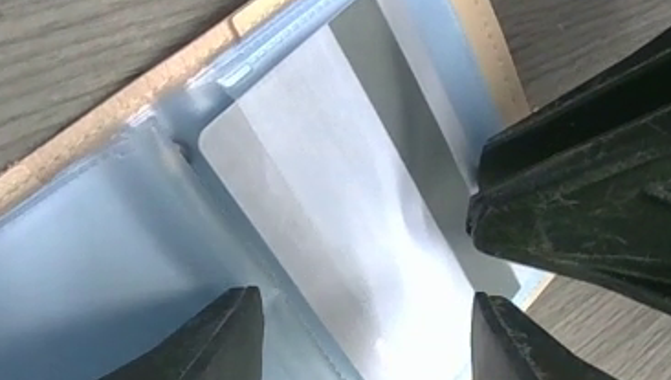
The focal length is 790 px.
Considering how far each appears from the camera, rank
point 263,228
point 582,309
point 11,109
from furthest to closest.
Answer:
point 582,309
point 263,228
point 11,109

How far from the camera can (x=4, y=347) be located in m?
0.135

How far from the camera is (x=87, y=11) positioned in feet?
0.461

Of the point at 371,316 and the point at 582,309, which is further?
the point at 582,309

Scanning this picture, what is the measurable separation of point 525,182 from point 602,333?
0.093 m

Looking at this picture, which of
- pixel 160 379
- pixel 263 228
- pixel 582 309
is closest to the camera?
pixel 160 379

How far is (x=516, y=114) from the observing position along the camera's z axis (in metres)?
0.198

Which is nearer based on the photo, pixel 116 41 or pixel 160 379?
pixel 160 379

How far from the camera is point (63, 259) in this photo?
140 mm

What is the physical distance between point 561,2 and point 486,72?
1.37 inches

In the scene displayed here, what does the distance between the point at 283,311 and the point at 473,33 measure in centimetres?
7.9

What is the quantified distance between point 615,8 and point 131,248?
14.9 centimetres

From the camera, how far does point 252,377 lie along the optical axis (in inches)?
5.44

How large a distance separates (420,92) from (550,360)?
0.280ft

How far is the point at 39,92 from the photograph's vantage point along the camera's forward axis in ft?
0.449

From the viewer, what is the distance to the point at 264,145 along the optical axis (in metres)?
0.157

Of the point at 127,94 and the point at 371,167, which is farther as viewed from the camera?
the point at 371,167

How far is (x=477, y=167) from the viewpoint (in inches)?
7.37

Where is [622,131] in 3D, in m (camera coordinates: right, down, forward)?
(0.053, -0.011, 0.144)

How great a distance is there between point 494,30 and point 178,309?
3.93 inches

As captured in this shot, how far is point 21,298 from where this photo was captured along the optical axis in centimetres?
13.6

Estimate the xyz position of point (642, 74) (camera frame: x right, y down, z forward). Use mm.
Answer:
(60, -23, 153)

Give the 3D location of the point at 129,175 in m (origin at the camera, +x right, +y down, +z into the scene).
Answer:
(-0.037, -0.003, 0.145)
